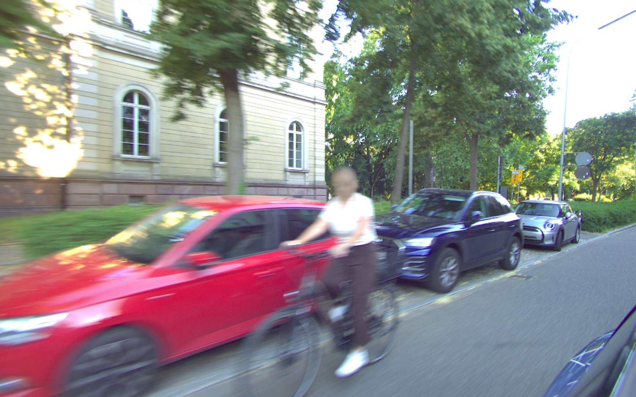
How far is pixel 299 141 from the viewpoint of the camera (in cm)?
2454

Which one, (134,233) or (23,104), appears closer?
(134,233)

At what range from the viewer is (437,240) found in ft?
17.4

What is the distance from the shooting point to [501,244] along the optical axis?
6.64 metres

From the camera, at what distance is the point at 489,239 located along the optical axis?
6329 mm

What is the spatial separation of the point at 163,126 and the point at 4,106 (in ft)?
20.4

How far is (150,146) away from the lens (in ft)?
56.6

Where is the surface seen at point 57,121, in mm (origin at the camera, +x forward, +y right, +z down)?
(14928, -11831, -3365)

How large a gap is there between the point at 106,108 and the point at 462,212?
16620 millimetres

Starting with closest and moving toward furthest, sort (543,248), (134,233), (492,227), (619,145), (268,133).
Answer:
1. (134,233)
2. (492,227)
3. (543,248)
4. (268,133)
5. (619,145)

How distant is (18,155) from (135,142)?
456 centimetres

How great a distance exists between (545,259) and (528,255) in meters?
0.43

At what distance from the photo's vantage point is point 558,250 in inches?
379

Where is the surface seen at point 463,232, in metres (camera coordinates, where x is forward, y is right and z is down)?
(5.61, 2.43, 0.55)

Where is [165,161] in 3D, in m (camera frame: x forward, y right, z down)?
(17.58, -8.13, -1.88)

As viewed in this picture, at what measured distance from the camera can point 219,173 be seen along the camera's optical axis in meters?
19.5

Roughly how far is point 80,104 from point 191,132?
5140mm

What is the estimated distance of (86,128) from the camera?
1513cm

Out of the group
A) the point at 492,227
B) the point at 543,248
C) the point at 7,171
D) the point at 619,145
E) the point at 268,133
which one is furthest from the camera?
the point at 619,145

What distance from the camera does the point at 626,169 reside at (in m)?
52.0

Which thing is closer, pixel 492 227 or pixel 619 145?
pixel 492 227

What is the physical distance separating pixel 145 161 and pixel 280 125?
8.95 meters

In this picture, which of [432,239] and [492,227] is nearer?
[432,239]
